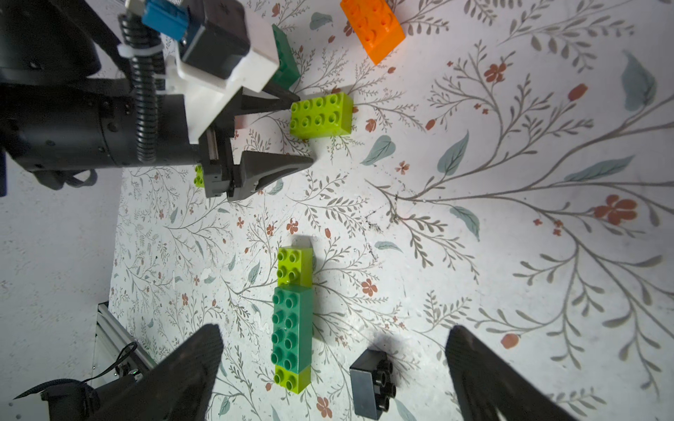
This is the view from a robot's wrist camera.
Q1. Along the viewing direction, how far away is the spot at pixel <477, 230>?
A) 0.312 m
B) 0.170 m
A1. B

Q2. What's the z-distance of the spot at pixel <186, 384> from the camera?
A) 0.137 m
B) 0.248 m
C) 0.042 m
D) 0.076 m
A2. D

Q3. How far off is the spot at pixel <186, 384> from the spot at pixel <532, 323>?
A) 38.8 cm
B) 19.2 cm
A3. B

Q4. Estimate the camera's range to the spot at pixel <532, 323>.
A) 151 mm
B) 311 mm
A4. A

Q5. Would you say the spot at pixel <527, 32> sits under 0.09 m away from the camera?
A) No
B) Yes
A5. A

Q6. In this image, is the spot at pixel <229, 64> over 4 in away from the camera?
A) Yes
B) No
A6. A

